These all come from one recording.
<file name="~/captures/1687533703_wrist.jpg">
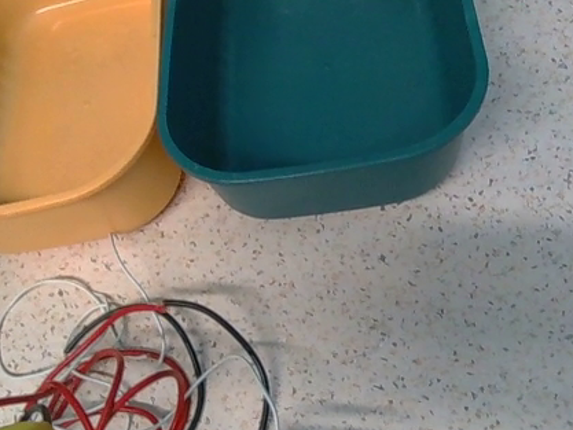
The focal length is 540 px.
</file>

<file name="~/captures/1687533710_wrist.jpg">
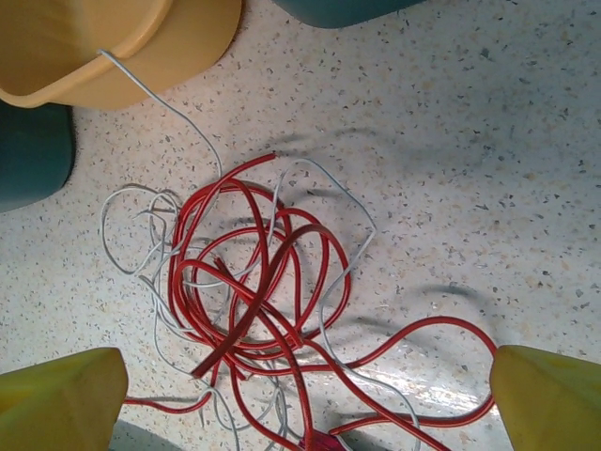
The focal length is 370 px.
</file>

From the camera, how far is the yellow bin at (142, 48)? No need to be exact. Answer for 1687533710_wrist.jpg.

17 centimetres.

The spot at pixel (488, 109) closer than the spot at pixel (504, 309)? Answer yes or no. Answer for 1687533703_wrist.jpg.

No.

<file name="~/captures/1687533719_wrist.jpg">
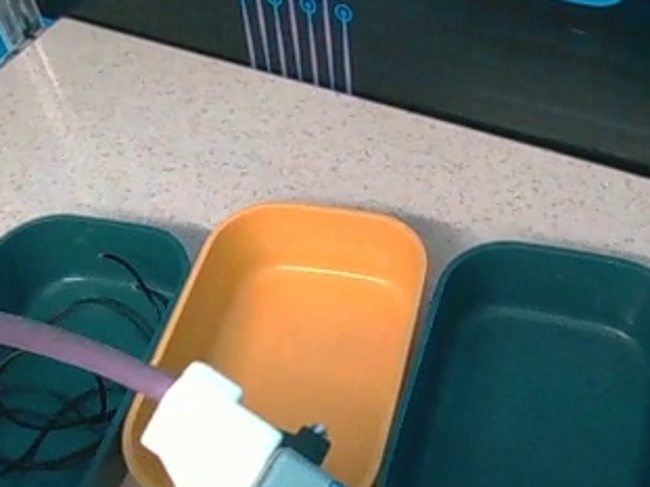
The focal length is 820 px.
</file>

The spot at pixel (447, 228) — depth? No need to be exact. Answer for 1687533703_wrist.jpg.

29 centimetres.

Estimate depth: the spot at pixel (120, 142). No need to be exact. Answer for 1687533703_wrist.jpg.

36 centimetres.

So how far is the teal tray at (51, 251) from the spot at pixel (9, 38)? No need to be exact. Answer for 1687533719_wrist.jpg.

42 centimetres.

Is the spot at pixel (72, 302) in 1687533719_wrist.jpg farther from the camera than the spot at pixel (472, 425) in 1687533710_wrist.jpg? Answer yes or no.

Yes.

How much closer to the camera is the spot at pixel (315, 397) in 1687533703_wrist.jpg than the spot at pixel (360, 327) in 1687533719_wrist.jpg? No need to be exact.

36 centimetres.

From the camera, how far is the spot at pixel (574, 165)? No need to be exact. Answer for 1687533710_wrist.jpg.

15 centimetres.

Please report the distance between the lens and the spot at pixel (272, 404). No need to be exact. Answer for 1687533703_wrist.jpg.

24 centimetres.

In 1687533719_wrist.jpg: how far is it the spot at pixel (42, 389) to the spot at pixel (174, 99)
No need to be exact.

34 centimetres.

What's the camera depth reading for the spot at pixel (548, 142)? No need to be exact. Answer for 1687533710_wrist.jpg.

15 centimetres.

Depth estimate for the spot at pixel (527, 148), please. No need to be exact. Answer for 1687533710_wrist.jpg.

16 centimetres.

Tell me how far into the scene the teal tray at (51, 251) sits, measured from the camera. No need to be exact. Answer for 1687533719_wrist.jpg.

65 centimetres.

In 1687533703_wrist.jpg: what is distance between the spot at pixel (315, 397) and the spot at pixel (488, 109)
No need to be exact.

19 centimetres.

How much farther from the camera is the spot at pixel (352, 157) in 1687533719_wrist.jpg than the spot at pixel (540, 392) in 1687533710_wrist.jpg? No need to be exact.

67 centimetres.

